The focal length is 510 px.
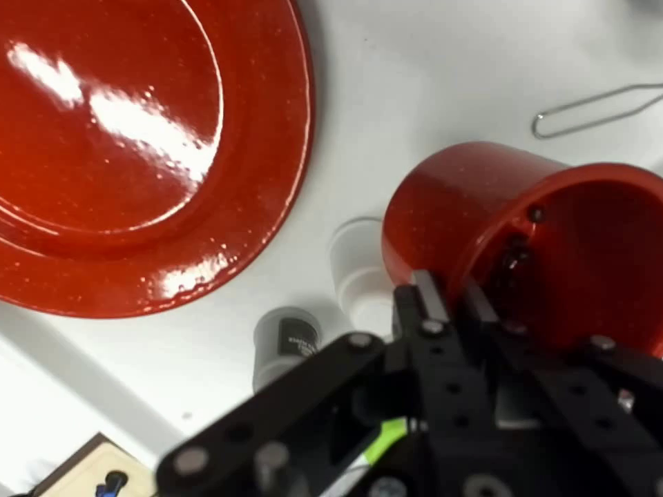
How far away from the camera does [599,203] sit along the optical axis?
189mm

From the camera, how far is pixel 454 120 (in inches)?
10.72

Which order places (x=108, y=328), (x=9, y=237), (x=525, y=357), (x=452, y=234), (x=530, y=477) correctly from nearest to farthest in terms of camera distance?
(x=530, y=477), (x=525, y=357), (x=452, y=234), (x=9, y=237), (x=108, y=328)

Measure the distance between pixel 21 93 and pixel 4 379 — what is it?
21.5 cm

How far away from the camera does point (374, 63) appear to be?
26.0cm

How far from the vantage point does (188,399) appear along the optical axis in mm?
367

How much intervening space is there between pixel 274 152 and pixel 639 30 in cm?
19.5

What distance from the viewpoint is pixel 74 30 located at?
0.26 m

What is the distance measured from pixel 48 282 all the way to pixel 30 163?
2.76 inches

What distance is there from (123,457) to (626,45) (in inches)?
16.45

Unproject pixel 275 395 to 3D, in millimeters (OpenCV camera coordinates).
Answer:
(-11, 29, 101)

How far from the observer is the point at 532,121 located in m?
0.27

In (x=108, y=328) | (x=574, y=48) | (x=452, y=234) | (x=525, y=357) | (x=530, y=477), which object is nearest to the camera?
(x=530, y=477)

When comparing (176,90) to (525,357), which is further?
(176,90)

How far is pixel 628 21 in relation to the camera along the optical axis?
24.9 cm

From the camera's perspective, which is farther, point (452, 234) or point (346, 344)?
point (452, 234)

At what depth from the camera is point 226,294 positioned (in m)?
0.33

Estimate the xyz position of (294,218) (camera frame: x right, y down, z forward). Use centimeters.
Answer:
(-2.2, -1.8, 30.0)

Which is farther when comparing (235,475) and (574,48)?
(574,48)

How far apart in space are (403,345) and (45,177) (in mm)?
250

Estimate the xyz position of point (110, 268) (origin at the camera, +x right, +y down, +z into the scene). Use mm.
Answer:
(-131, 12, 305)

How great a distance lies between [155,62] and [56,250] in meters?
0.13

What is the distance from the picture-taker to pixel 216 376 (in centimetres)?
35.7
